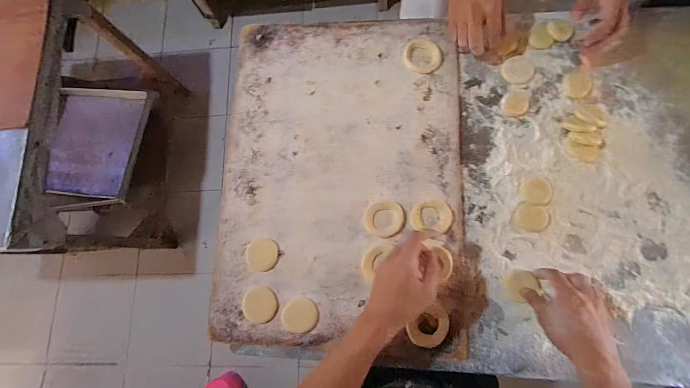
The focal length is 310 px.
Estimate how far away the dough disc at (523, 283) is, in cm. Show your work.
Edge pixels: (503, 286), (540, 286)
Actual size ~ 6.0 cm
Size in pixels = 540 - 503 = 37 px
Depth = focal length * actual size / size in pixels = 310 * 6.0 / 37 = 50.3 cm
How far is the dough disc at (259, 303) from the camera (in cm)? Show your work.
Edge pixels: (259, 286), (260, 324)
Actual size ~ 6.4 cm
Size in pixels = sqrt((260 - 259)**2 + (324 - 286)**2) = 38 px
Depth = focal length * actual size / size in pixels = 310 * 6.4 / 38 = 52.2 cm
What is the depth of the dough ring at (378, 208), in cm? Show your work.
Edge pixels: (362, 219), (405, 219)
Actual size ~ 7.3 cm
Size in pixels = 405 - 362 = 43 px
Depth = focal length * actual size / size in pixels = 310 * 7.3 / 43 = 52.6 cm
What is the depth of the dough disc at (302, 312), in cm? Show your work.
Edge pixels: (280, 314), (318, 314)
Actual size ~ 6.3 cm
Size in pixels = 318 - 280 = 38 px
Depth = focal length * actual size / size in pixels = 310 * 6.3 / 38 = 51.4 cm
